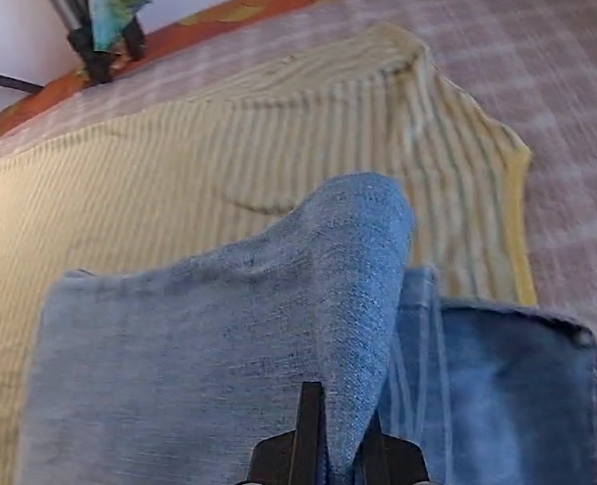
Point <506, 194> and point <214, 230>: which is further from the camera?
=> point <214, 230>
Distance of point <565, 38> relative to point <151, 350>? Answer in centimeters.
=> 33.9
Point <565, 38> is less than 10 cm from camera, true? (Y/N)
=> N
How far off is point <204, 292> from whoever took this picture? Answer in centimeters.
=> 22.3
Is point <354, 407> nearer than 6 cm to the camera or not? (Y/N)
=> N
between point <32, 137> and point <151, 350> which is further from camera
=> point <32, 137>
